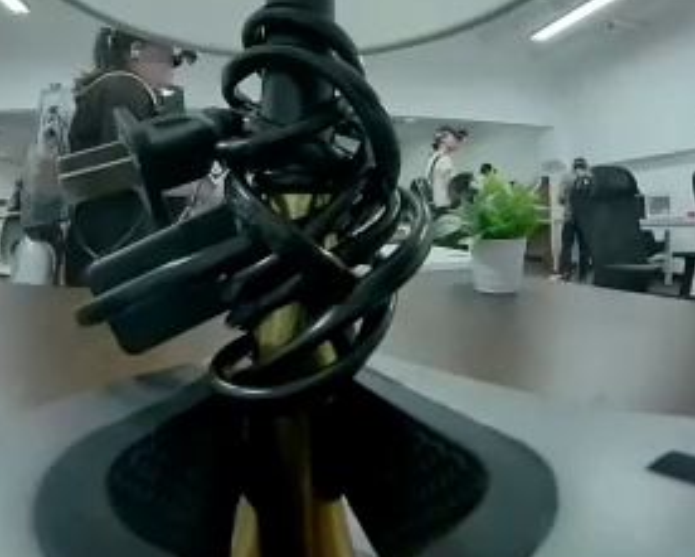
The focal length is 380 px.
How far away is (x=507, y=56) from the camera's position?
478.8 centimetres

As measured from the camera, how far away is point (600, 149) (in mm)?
4801

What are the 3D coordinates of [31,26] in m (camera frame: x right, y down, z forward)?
(-3.693, -2.807, 2.834)

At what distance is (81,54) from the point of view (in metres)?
3.18

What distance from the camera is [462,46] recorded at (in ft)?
15.04

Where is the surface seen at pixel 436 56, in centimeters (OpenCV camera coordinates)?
(130.8, -288.6, 455.2)

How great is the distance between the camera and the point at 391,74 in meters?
4.48

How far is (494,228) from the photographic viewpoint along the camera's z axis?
686 millimetres

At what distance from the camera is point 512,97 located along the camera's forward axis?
5011 millimetres

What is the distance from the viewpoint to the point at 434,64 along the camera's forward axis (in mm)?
4579

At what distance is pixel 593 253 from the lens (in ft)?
5.71

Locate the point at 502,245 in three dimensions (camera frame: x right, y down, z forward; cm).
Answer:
(27.8, -5.1, 68.3)
